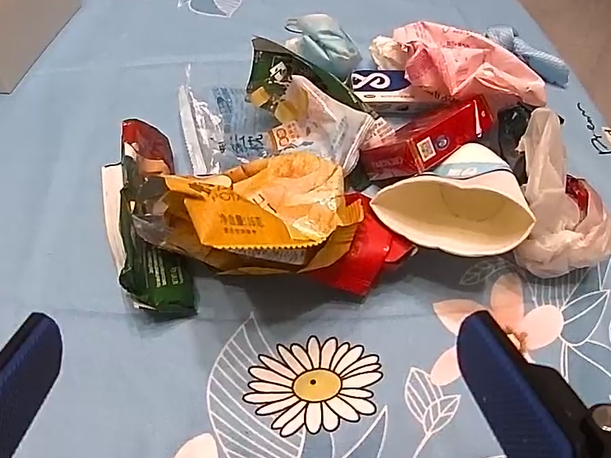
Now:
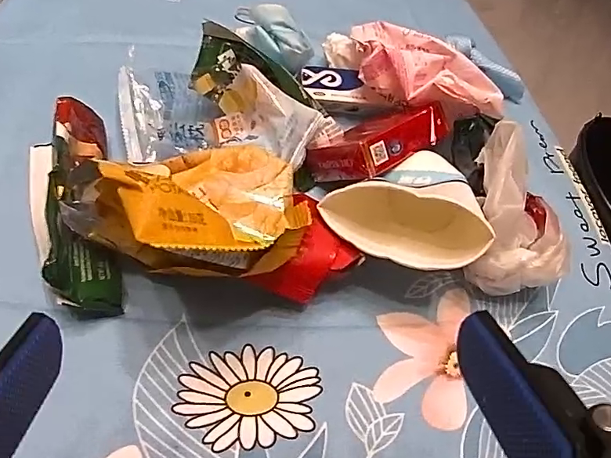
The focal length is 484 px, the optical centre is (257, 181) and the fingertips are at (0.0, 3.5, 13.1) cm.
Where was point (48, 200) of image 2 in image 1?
[122, 215]
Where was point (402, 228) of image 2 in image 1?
[454, 218]
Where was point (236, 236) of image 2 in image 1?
[292, 235]
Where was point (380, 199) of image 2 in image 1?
[432, 192]
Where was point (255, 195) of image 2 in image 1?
[310, 197]
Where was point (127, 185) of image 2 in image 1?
[191, 196]
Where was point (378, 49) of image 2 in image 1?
[420, 49]
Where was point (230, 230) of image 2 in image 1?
[287, 230]
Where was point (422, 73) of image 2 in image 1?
[463, 69]
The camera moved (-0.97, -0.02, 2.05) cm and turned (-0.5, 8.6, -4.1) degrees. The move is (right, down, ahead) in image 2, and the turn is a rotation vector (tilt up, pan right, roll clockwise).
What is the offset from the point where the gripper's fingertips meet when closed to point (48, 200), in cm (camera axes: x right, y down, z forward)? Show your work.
Match in image 1: (122, 215)
Lens distortion: too large to triangulate
Depth ≈ 25.5 cm
Right of the camera ≈ -11.8 cm
Down from the camera ≈ 1.1 cm
Offset = (right, down, depth) - fingertips = (-11.8, 1.1, 25.5) - (0.0, 3.5, 13.1) = (-11.8, -2.4, 12.4) cm
Between the fingers? no
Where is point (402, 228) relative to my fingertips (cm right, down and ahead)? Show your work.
Match in image 1: (454, 218)
Lens distortion: too large to triangulate
Depth ≈ 24.0 cm
Right of the camera ≈ 7.5 cm
Down from the camera ≈ 2.4 cm
Offset = (right, down, depth) - fingertips = (7.5, 2.4, 24.0) - (0.0, 3.5, 13.1) = (7.5, -1.1, 10.9) cm
Between the fingers? no
